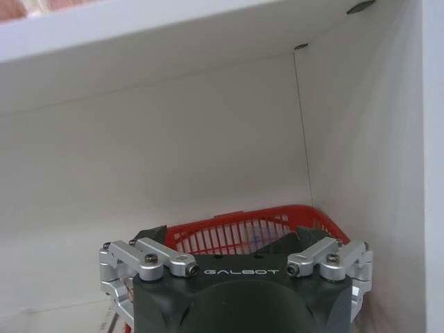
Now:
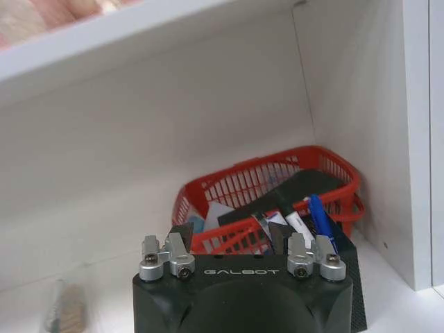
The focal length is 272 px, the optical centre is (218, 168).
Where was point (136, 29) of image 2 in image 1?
[58, 41]
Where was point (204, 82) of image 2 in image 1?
[189, 120]
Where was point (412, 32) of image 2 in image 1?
[432, 85]
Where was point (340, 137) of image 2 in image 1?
[337, 202]
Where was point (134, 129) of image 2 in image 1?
[106, 162]
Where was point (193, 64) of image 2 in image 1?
[179, 99]
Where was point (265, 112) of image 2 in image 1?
[255, 161]
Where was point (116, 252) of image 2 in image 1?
[67, 300]
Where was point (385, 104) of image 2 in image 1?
[393, 174]
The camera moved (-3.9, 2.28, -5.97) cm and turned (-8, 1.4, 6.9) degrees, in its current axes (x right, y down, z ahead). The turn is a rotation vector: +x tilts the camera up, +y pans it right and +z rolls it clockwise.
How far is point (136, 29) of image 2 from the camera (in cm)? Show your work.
In image 1: (58, 41)
Lens distortion: small
Without the rotation = (58, 41) rotated by (8, -1.4, -6.9) degrees = (18, 12)
Disparity in x = 18 − 136 = -118 px
Pixels from centre = 18 − 218 = -200 px
Depth = (focal length × move right − pixels from centre × move ahead) ÷ disparity = (272 × (-3.9) − (-200) × (-5.97)) ÷ (-118) = (-1060.8 − 1194) ÷ (-118) = -2254.8 ÷ (-118) = 19.1 cm
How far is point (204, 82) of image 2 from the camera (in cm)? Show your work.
In image 1: (189, 120)
Lens distortion: small
Without the rotation = (189, 120) rotated by (8, -1.4, -6.9) degrees = (173, 84)
Disparity in x = 173 − 204 = -31 px
Pixels from centre = 173 − 218 = -45 px
Depth = (focal length × move right − pixels from centre × move ahead) ÷ disparity = (272 × (-3.9) − (-45) × (-5.97)) ÷ (-31) = (-1060.8 − 268.65) ÷ (-31) = -1329.45 ÷ (-31) = 42.9 cm
